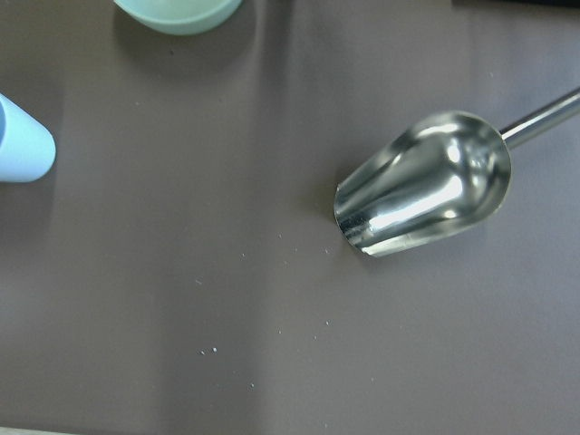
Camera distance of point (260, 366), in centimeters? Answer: 37.0 cm
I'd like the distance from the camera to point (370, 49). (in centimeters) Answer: 39.6 cm
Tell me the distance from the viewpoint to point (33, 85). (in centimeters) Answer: 39.7 cm
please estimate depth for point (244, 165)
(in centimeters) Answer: 38.7 cm
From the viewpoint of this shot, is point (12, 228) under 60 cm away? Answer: yes
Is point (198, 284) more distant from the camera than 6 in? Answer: yes
